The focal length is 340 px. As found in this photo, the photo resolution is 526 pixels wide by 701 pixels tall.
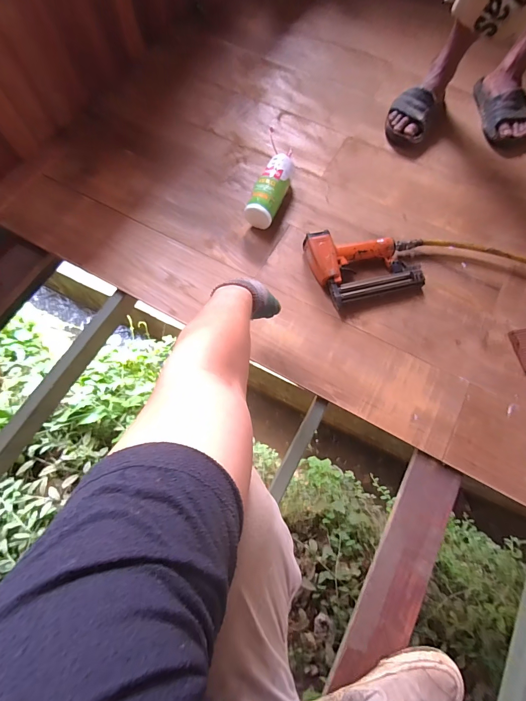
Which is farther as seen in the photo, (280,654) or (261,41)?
(261,41)

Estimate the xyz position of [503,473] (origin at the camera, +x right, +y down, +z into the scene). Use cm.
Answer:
(43.9, 22.6, 61.7)

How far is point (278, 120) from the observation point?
91.8 centimetres

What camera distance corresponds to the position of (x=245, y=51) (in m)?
1.034

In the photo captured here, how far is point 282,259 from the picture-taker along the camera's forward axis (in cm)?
77.9

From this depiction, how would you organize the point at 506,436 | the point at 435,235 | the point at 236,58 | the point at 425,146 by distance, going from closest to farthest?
1. the point at 506,436
2. the point at 435,235
3. the point at 425,146
4. the point at 236,58

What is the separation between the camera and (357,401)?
666mm

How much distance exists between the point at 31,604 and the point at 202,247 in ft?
2.436

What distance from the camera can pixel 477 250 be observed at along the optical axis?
77.1cm

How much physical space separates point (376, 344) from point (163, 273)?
1.626 ft

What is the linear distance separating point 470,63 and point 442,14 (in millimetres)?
154

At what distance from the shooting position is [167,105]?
0.920m

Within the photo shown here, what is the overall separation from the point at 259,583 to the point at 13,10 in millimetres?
1104

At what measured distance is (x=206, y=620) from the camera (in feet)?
0.491

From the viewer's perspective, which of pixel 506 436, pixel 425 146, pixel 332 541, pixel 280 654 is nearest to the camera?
pixel 280 654

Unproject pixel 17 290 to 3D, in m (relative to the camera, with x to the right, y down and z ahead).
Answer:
(-0.561, -0.138, 0.772)

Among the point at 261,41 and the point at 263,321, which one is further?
the point at 261,41

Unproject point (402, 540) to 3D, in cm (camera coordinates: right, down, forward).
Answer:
(24.4, 33.3, 59.2)

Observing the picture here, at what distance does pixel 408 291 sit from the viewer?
0.734m

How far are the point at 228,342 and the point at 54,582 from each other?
221 millimetres

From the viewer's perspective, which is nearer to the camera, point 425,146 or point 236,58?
point 425,146

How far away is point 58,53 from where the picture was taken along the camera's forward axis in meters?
0.787

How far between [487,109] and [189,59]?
2.777 feet
